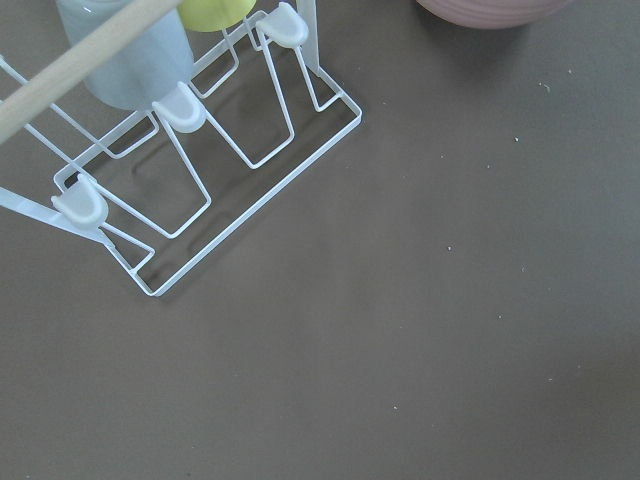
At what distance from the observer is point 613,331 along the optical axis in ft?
1.201

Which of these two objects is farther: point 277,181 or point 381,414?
point 277,181

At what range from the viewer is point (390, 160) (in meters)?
0.394

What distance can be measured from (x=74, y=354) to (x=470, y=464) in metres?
0.322

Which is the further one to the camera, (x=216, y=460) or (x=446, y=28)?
(x=446, y=28)

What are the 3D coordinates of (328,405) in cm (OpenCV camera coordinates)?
(0.6, 12.7, 36.2)

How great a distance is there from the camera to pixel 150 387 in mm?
368

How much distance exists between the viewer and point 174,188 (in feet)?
1.293

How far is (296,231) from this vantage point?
1.265ft

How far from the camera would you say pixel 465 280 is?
37.6 cm

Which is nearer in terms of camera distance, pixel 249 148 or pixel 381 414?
pixel 381 414

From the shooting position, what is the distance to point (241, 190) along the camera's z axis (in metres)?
0.393

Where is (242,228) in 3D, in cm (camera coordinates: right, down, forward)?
(-6.5, -1.2, 38.7)

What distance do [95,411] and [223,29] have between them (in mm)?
306

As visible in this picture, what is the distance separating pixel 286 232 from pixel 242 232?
37 millimetres

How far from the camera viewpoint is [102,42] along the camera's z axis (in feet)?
0.732

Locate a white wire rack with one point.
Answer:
[191,169]

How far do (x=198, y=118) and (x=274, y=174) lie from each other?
0.166m
